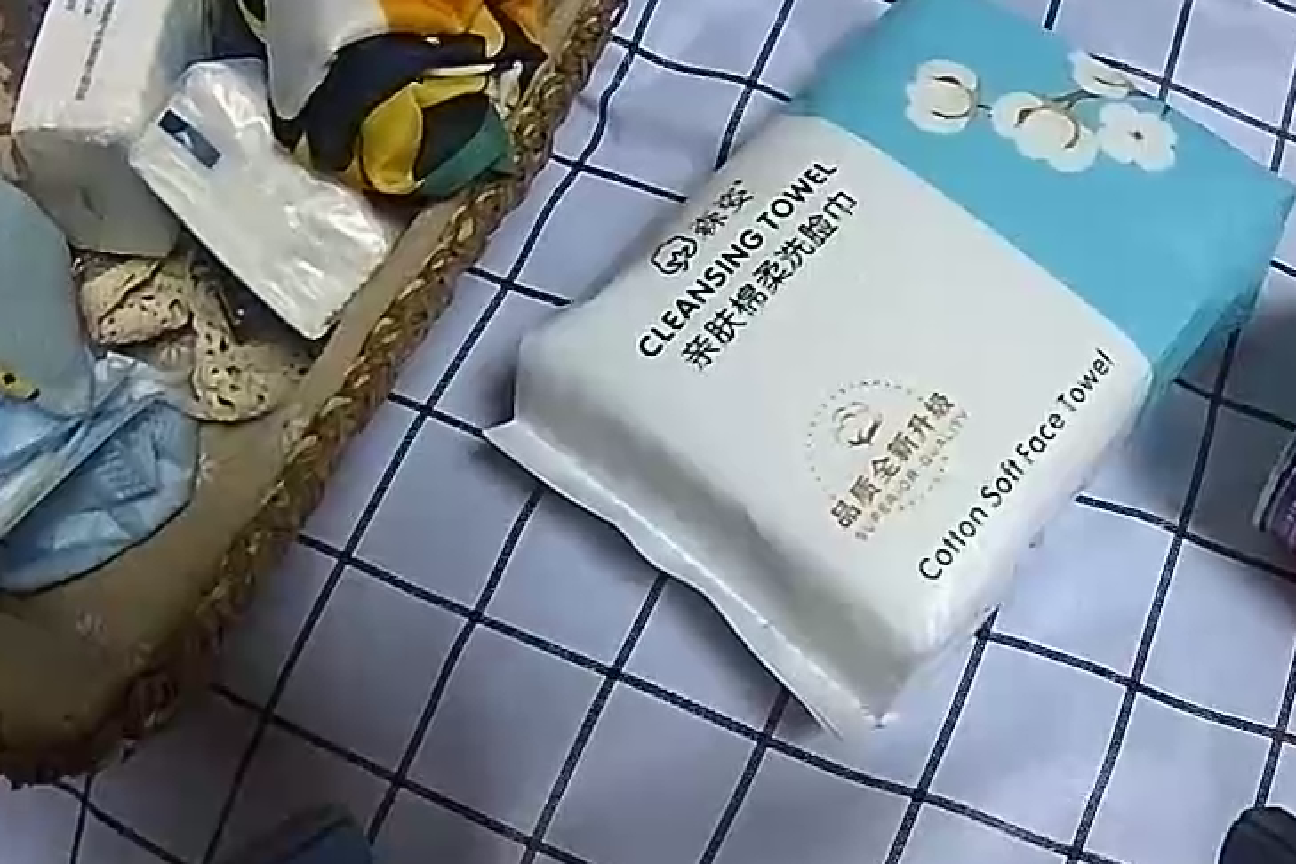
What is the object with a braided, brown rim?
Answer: A basket
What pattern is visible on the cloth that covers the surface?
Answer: The cloth has a grid pattern of dark lines on a pale background.
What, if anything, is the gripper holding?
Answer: Nothing
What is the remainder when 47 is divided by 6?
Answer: 5
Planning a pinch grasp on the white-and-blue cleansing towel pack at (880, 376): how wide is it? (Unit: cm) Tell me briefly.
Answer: The width of the white-and-blue cleansing towel pack at (880, 376) is 9.7 cm.
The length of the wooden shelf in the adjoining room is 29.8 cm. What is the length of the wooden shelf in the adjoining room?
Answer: 29.8 cm
